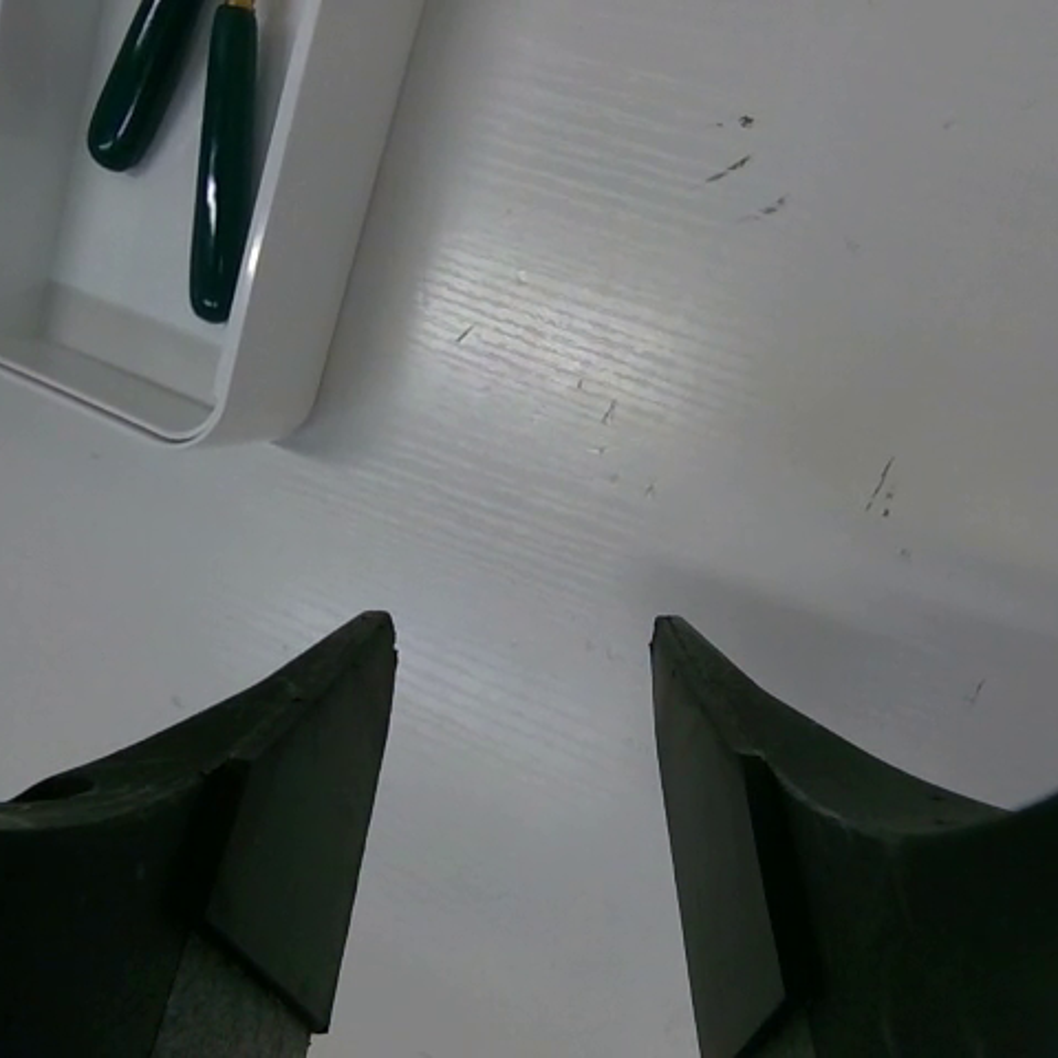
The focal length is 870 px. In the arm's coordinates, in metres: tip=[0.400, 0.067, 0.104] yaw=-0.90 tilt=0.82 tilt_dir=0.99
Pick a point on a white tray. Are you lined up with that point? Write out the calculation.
White tray: pixel (12, 247)
Going straight down, the gripper lands at: (638, 562)
Error right in the image ≈ -0.193 m
Error up in the image ≈ 0.091 m
Image right, in the arm's axes = (cos(yaw), sin(yaw)) = (cos(-0.90), sin(-0.90)) = (0.622, -0.783)
Image up, in the arm's axes = (-sin(yaw), cos(yaw)) = (0.783, 0.622)
Move = error right · image right + error up · image up = -0.193 · (0.622, -0.783) + 0.091 · (0.783, 0.622) = (-0.049, 0.208) m
Target = tip + move = (0.400, 0.067) + (-0.049, 0.208) = (0.351, 0.275) m
Distance to move = √((-0.049)² + 0.208²) = 0.214 m
Lined up (within 0.02 m)? 0.214 ≥ 0.02, so no
